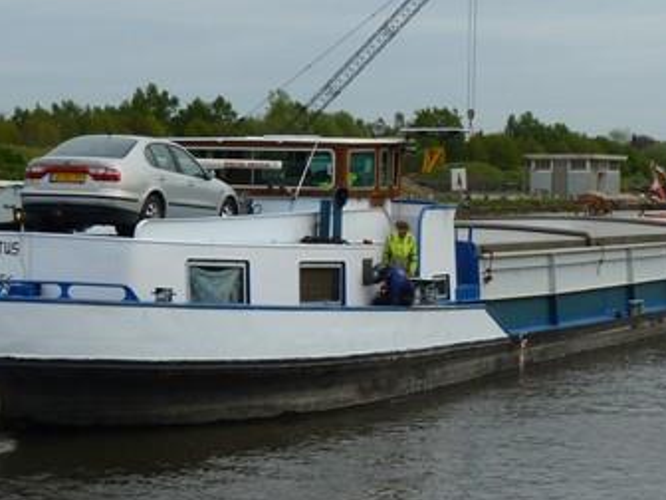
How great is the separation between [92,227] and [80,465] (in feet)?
12.8

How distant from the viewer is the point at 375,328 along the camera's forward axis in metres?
23.0

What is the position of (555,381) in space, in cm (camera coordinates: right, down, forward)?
(375, 222, 2675)

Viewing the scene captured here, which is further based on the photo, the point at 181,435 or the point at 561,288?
the point at 561,288

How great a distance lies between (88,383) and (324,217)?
18.8ft

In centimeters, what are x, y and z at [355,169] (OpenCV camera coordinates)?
(37, -128, 2551)

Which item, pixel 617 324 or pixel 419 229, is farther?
pixel 617 324

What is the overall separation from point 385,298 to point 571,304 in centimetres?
762

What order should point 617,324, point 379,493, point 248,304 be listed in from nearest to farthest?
point 379,493 < point 248,304 < point 617,324

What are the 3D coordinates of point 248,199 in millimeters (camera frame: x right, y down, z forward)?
(-1343, -809, 25658)

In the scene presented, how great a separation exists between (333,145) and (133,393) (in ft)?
22.6

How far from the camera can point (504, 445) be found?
20.8 metres

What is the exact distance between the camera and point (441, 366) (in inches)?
978

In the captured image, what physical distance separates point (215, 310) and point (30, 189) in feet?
9.90

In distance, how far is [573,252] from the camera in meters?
30.3

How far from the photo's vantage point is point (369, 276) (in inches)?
947

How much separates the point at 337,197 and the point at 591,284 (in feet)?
29.1

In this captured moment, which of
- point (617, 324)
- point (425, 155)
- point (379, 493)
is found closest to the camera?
point (379, 493)

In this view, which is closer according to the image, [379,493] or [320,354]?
[379,493]

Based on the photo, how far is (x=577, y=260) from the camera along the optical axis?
100ft

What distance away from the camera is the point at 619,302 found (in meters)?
32.5

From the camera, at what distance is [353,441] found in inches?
817

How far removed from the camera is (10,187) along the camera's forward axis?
21570 millimetres
